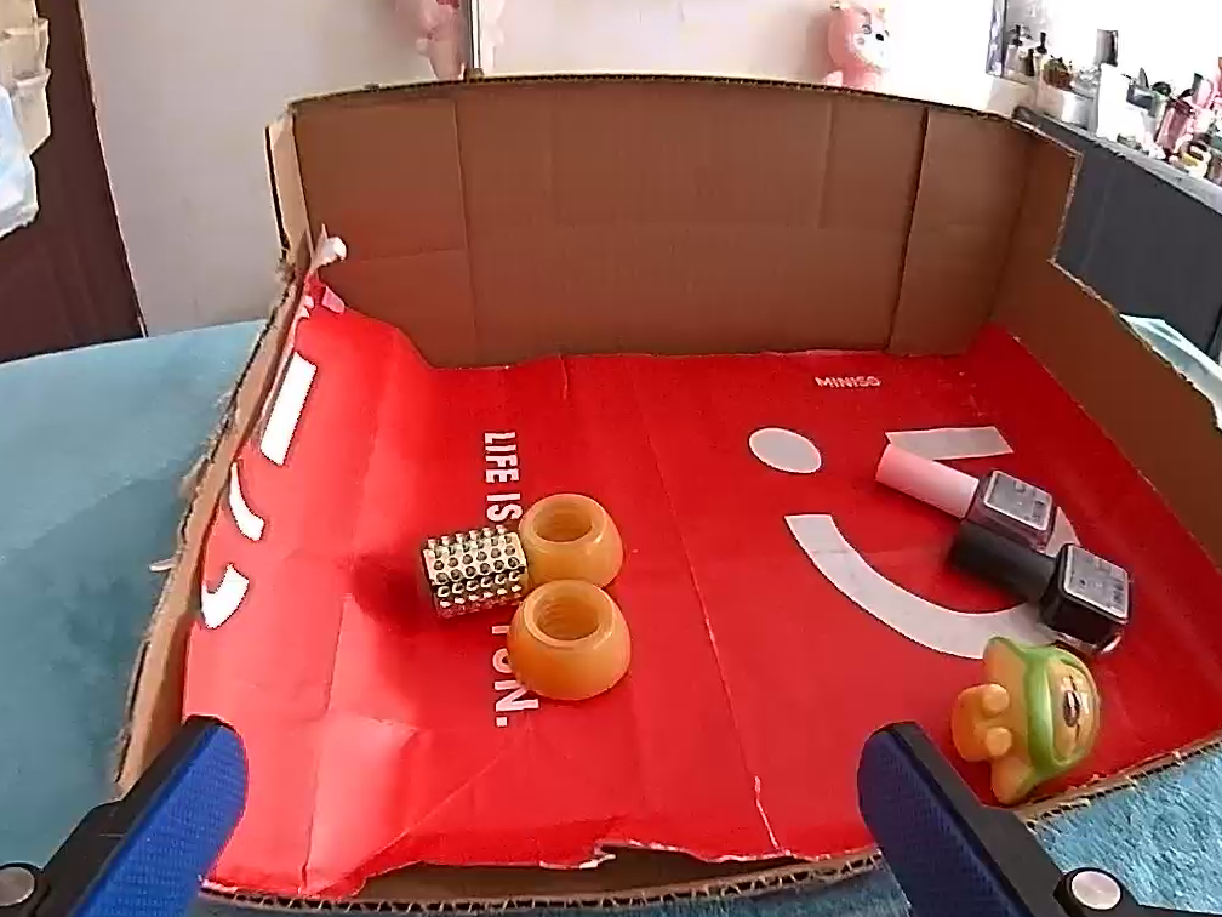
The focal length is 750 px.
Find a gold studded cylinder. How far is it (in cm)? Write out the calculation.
Position in the image: (477, 568)
Opposite edges: (422, 579), (525, 562)
Span in pixels = √((525 − 422)² + (579 − 562)²) = 104 px
Physical span ≈ 3.2 cm
Depth = focal length × physical span / span in pixels = 750 × 3.2 / 104 = 23.1 cm
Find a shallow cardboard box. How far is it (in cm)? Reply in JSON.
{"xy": [509, 217], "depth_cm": 30.7}
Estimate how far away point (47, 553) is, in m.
0.264
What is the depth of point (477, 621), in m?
0.237
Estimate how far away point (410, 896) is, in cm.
13.9
